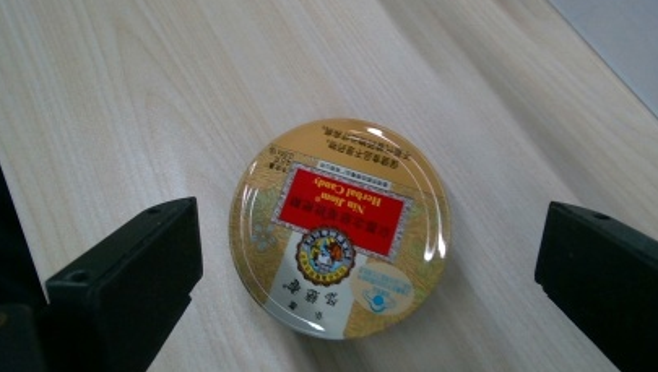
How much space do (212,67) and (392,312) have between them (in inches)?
4.88

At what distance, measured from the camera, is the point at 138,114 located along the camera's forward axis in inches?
5.93

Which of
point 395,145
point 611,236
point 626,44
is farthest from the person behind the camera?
point 626,44

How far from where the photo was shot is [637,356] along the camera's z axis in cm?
6.3

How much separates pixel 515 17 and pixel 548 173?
7.1 centimetres

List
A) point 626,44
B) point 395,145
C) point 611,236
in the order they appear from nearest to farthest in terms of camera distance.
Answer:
point 611,236 < point 395,145 < point 626,44

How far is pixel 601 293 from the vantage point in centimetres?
6.9

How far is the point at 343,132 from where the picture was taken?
0.119 metres

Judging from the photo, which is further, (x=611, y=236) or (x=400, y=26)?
(x=400, y=26)

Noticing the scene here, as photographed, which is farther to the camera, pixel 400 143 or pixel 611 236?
pixel 400 143

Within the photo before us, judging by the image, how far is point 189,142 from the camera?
146mm

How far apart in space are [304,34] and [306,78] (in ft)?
0.072

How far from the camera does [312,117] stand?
14.5 centimetres

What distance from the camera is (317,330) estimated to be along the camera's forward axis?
0.338 ft

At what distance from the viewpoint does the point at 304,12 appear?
0.519 ft

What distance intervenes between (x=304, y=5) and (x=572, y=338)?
0.168m

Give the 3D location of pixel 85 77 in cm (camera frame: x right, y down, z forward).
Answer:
(-10.9, -4.9, 15.7)

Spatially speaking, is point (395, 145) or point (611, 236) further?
point (395, 145)

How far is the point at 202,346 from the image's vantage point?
0.125 metres

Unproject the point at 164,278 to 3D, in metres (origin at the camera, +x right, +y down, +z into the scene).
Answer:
(-0.033, 0.019, 0.072)

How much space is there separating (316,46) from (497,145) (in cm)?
8.6

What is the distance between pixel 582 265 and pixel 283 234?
7.7 cm

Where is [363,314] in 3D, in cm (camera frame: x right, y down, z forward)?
(1.0, 3.8, 10.3)
